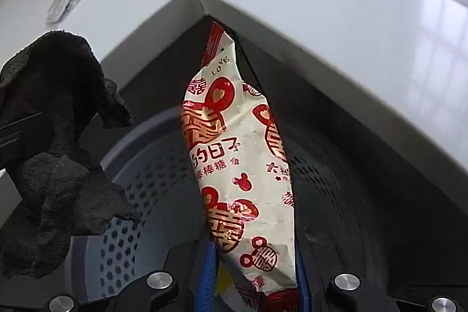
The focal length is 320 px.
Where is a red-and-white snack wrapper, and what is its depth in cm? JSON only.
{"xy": [230, 133], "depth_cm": 12.3}
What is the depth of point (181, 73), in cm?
29.6
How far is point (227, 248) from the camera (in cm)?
9.6
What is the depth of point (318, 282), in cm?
7.9
